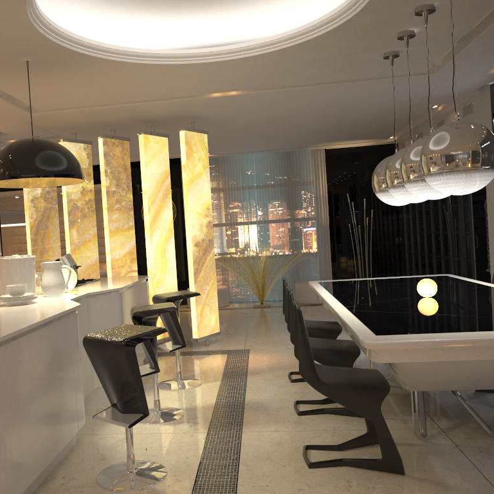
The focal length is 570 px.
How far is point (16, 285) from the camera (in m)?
3.825
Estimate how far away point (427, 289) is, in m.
3.732
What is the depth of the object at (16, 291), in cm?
385.1
